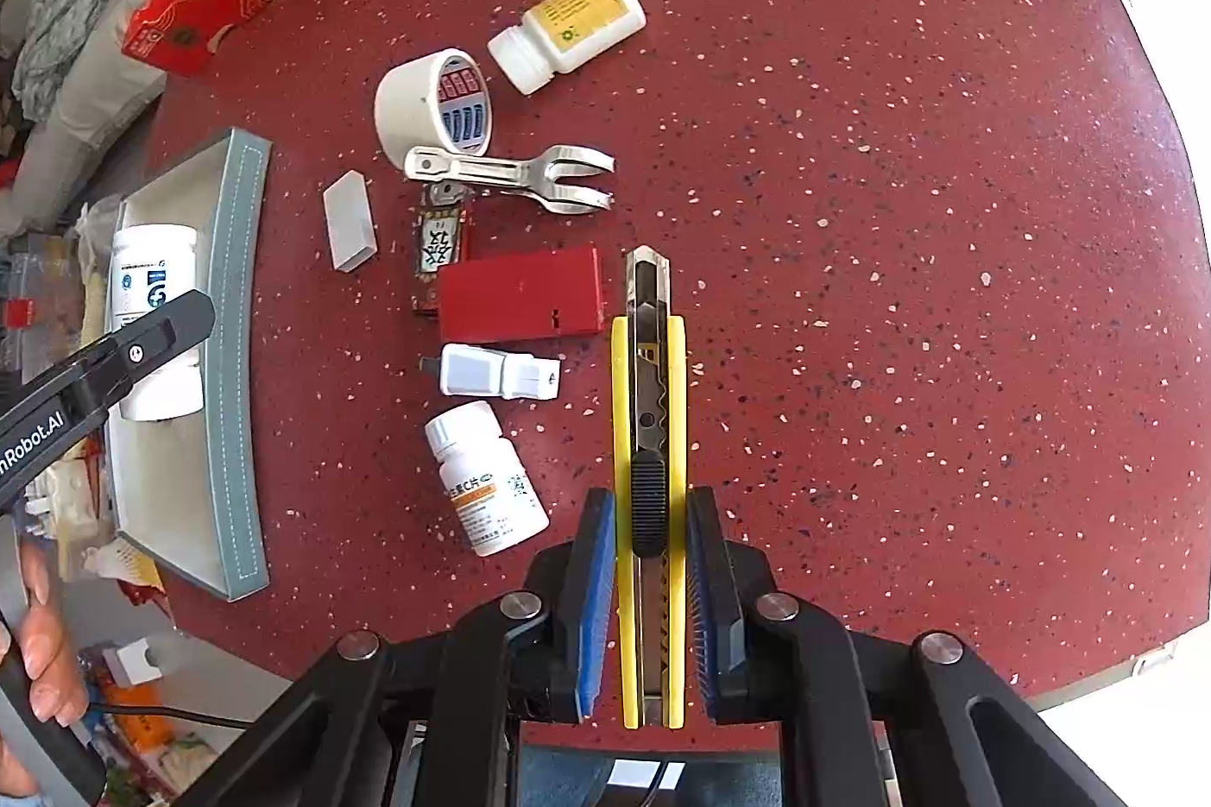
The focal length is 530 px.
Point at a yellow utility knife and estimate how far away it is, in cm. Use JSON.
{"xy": [648, 468], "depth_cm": 11.8}
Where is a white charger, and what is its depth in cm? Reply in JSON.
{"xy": [497, 375], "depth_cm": 19.2}
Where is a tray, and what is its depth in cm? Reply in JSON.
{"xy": [236, 373], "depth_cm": 24.6}
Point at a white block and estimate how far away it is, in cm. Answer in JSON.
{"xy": [350, 222], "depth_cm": 22.8}
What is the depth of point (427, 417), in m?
0.230
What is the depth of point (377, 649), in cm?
6.1
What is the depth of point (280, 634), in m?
0.259
